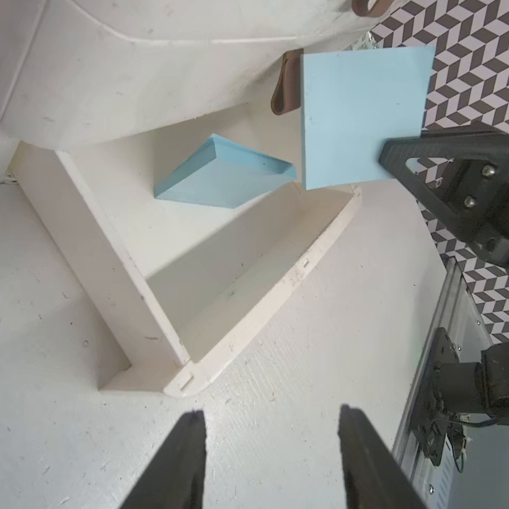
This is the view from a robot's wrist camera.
the pale blue sticky note at [362, 87] horizontal offset from tool tip	right 6.4 centimetres
the pale blue sticky note at [362, 87] distance along gripper axis	16.7 centimetres
the pale blue sticky note at [362, 87] up/down from approach axis (gripper frame)	up 5.8 centimetres
